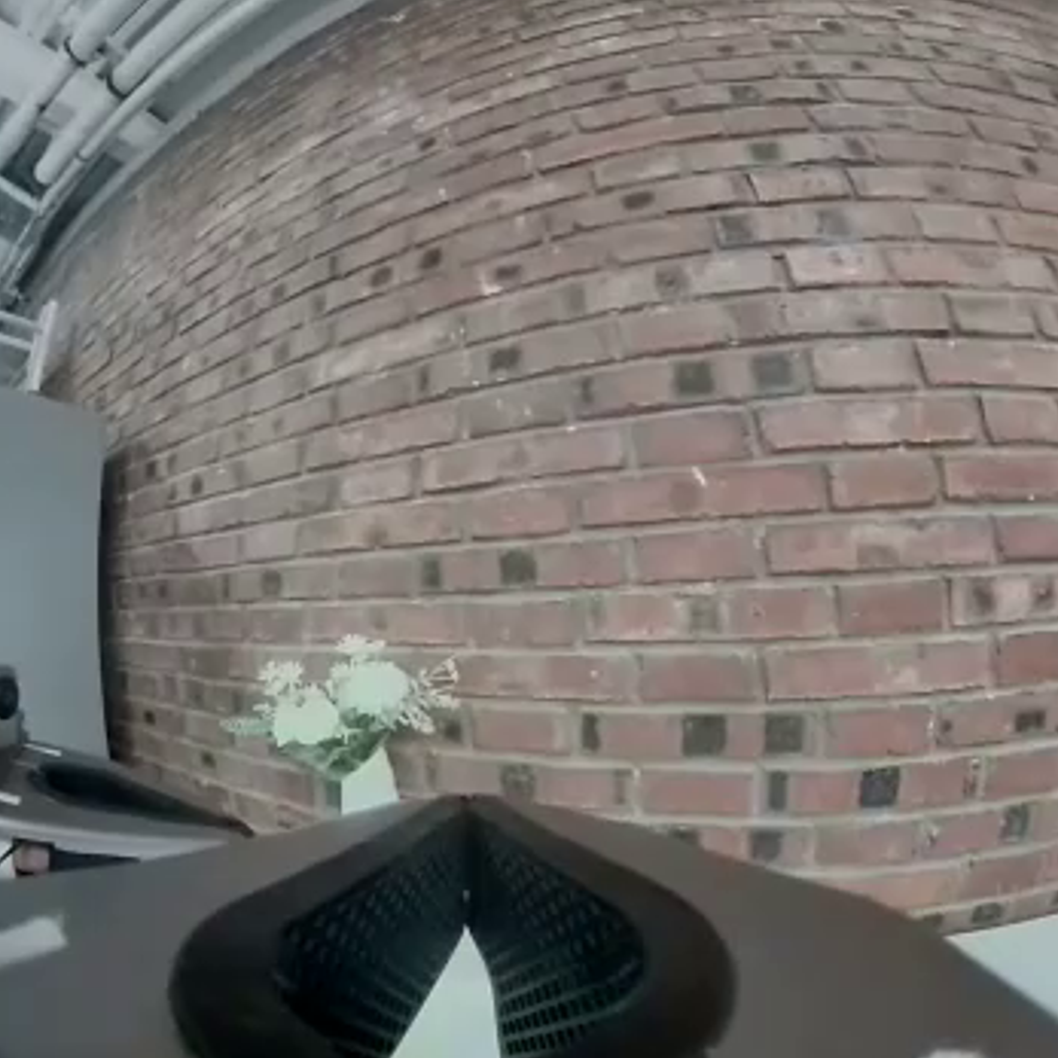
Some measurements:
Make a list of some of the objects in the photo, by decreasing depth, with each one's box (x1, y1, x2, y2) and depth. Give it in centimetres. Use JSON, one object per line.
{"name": "white vase", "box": [338, 747, 399, 814], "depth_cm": 49.1}
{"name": "white flower bouquet", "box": [226, 634, 457, 781], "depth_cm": 41.0}

